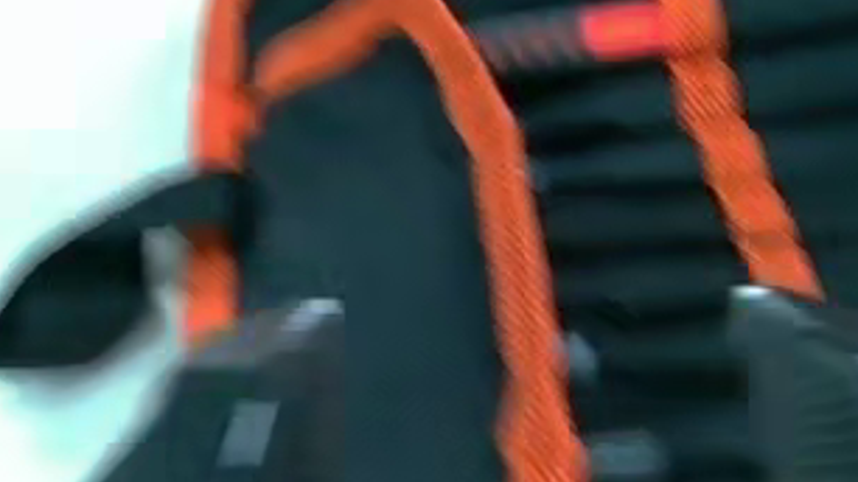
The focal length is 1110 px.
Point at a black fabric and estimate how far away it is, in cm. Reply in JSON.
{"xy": [363, 172], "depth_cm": 19.3}
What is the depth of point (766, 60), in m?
0.203
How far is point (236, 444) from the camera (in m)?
0.069
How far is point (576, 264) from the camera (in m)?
0.182
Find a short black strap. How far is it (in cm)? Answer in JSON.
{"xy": [82, 292], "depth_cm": 18.5}
